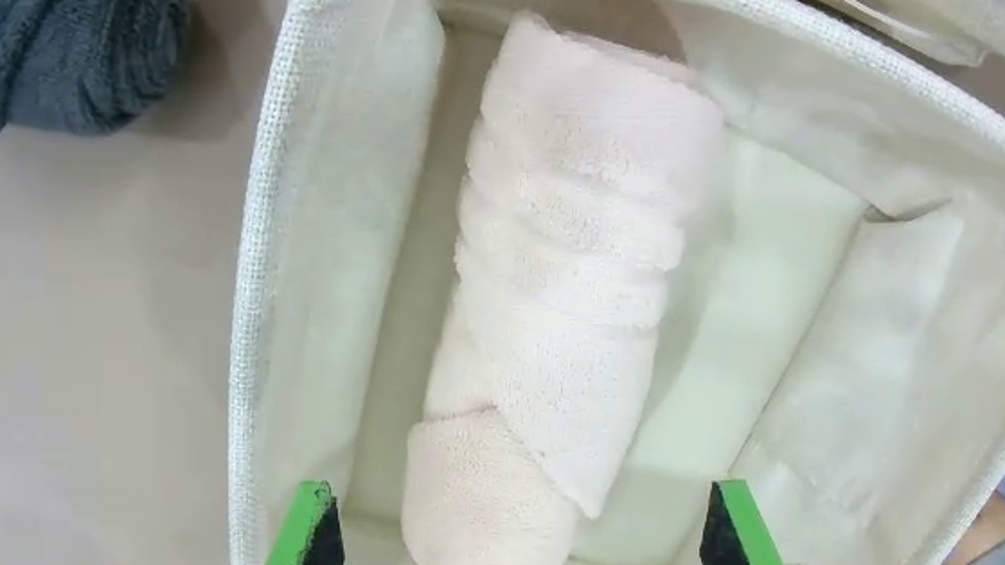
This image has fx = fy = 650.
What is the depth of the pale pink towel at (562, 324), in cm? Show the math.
Physical span ≈ 6.7 cm
Edges: (452, 295), (657, 350)
Span in the image = √((657 − 452)² + (350 − 295)²) = 212 px
Depth = focal length × physical span ÷ span in the image = 650 × 6.7 ÷ 212 = 20.5 cm
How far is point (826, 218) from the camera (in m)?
0.247
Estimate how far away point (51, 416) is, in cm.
29.2
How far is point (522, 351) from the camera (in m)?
0.196
